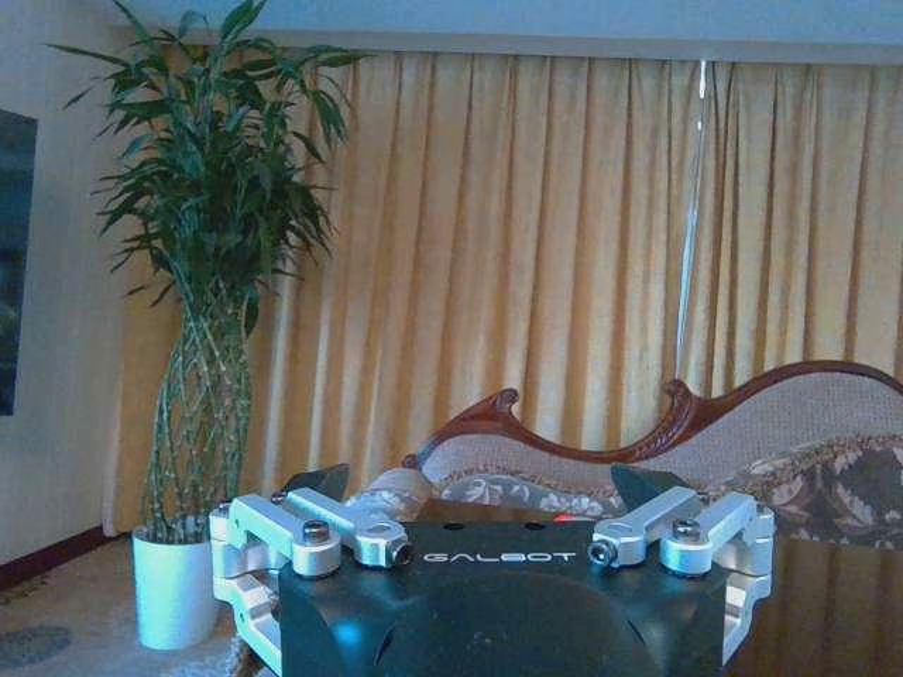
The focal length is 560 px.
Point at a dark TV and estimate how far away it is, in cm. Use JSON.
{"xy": [17, 127], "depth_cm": 171.2}
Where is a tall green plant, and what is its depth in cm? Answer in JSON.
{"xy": [215, 186], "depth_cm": 173.9}
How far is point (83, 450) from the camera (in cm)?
237.3
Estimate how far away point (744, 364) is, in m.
2.36
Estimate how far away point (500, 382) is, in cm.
240.1
